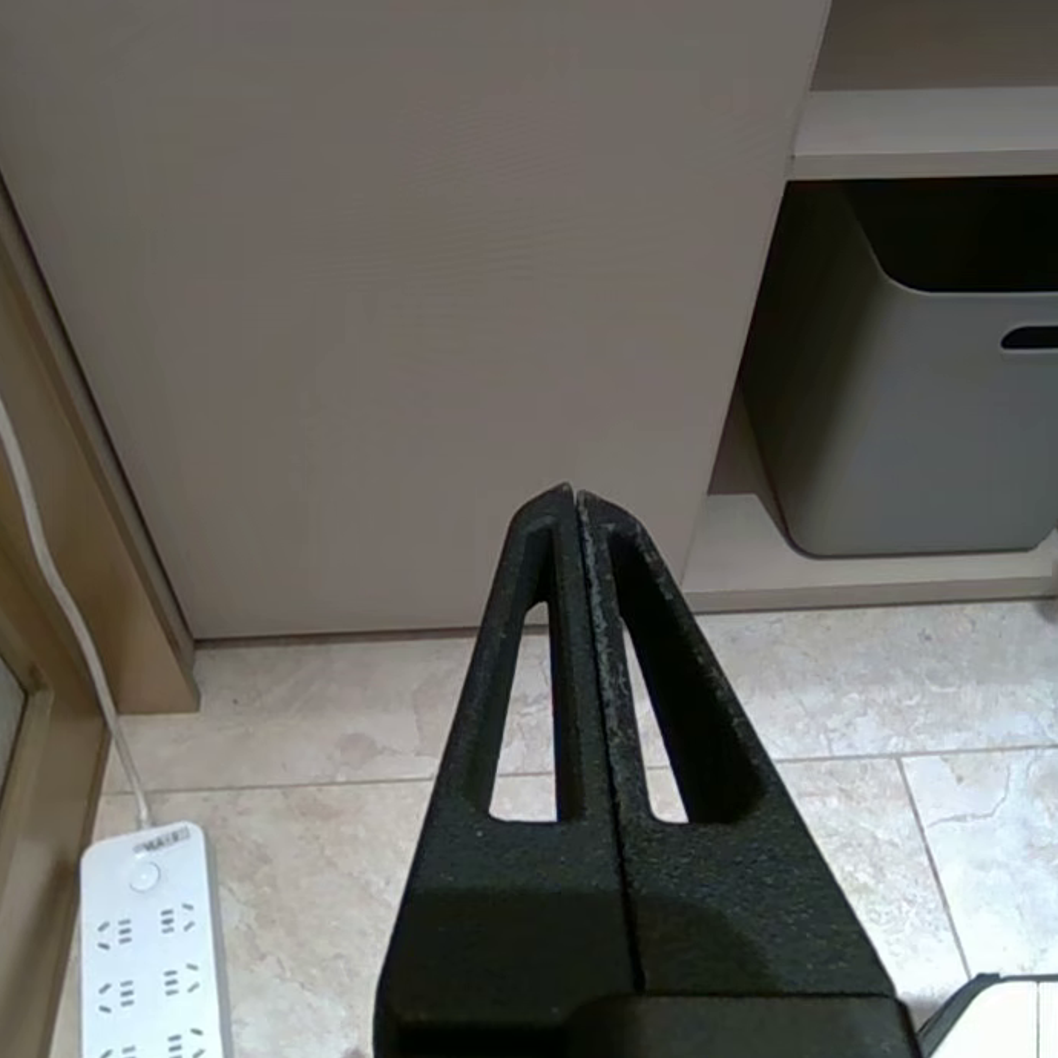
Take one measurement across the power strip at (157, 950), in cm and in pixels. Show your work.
Actual span ≈ 9.4 cm
Edges: (82, 952), (219, 949)
Span in the image = √((219 - 82)² + (952 - 949)²) = 137 px
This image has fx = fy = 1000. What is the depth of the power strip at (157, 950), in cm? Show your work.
Depth = focal length × actual span / span in the image = 1000 × 9.4 / 137 = 68.6 cm
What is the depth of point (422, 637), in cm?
86.2
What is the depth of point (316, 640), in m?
0.86
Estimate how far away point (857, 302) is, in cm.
68.0
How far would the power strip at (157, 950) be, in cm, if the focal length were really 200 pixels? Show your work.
Depth = focal length × actual span / span in the image = 200 × 9.4 / 137 = 13.7 cm
